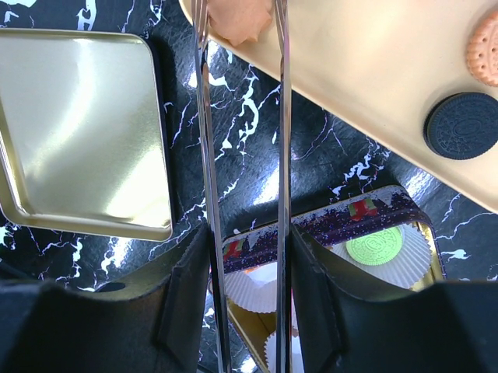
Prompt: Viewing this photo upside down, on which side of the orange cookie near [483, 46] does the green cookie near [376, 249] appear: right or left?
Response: right

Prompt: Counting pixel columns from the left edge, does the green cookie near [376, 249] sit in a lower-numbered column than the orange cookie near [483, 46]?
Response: yes

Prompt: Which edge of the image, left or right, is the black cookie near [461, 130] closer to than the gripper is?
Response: right

